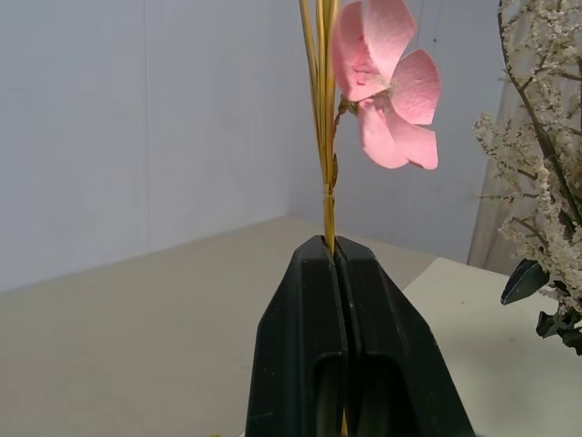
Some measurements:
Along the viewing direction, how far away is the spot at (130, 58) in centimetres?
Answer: 56.1 centimetres
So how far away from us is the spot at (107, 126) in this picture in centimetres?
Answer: 55.4 centimetres
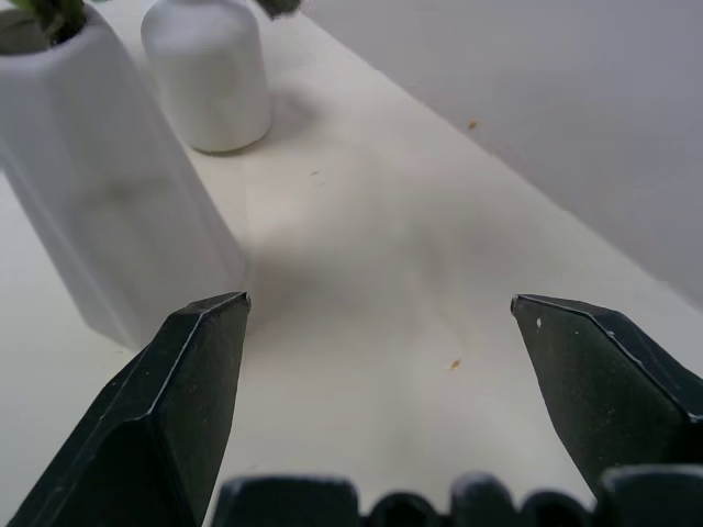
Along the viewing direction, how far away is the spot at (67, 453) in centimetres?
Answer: 5.4 centimetres
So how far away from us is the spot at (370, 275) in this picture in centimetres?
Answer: 24.7 centimetres
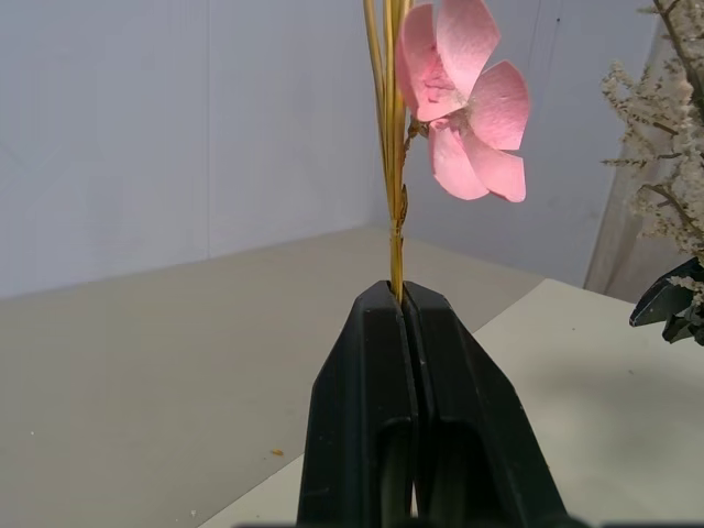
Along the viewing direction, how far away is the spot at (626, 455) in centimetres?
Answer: 32.4 centimetres
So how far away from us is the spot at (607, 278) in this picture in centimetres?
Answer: 111.7 centimetres
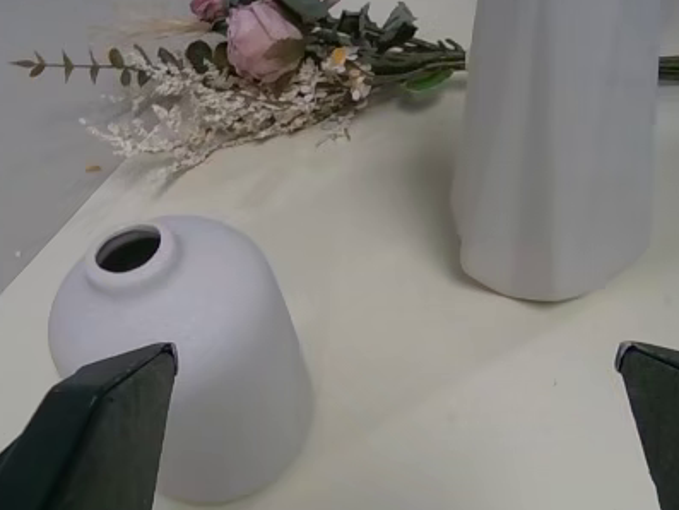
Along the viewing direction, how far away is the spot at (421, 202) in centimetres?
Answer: 31.1 centimetres
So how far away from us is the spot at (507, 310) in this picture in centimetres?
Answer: 26.3 centimetres
